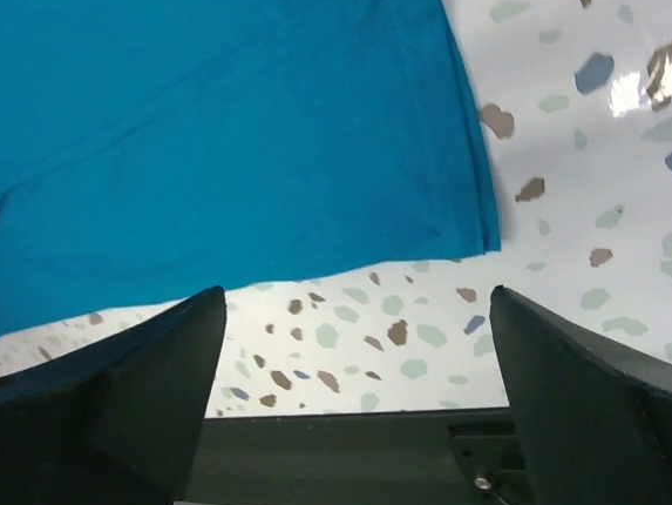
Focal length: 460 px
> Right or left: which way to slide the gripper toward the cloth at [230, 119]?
From what I can see, left.
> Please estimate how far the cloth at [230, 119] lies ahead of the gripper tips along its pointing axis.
Still 123 millimeters.
